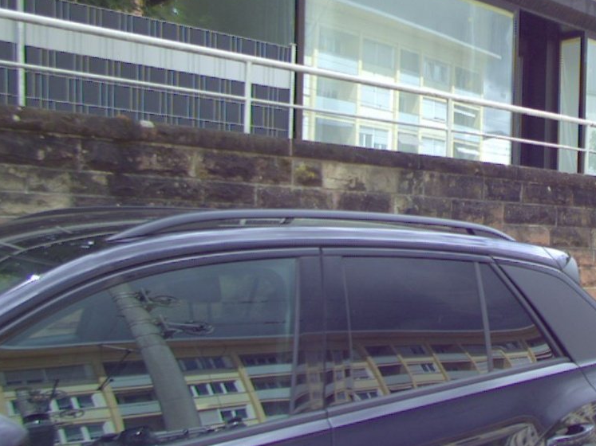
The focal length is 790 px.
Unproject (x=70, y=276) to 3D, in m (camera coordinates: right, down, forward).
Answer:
(-0.43, 0.10, 1.63)

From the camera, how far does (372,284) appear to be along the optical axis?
1993 millimetres

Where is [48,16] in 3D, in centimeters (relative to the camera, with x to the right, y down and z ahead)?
(-119, -97, 423)

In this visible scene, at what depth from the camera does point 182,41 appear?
457cm

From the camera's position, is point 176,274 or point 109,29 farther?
point 109,29

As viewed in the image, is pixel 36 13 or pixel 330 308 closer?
pixel 330 308

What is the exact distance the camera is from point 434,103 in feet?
33.6

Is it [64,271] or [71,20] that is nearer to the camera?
[64,271]

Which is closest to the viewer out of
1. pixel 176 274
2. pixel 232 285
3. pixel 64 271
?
pixel 64 271

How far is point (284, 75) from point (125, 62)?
1561mm

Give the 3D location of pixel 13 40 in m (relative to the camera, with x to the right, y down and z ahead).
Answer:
(-2.16, -1.36, 6.77)

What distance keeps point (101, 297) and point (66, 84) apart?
5599mm

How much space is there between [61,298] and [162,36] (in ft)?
10.2

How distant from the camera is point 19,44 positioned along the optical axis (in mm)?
6781

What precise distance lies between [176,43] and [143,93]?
111 inches

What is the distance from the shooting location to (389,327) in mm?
3036

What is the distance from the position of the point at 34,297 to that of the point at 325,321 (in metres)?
1.98

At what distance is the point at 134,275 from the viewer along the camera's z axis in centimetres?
168

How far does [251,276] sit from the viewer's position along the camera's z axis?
6.05ft

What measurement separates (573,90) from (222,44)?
7.86m

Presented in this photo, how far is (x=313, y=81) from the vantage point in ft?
28.1

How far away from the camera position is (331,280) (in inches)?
75.2

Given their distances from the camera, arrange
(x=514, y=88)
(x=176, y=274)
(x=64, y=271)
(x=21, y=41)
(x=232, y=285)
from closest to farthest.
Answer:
(x=64, y=271), (x=176, y=274), (x=232, y=285), (x=21, y=41), (x=514, y=88)
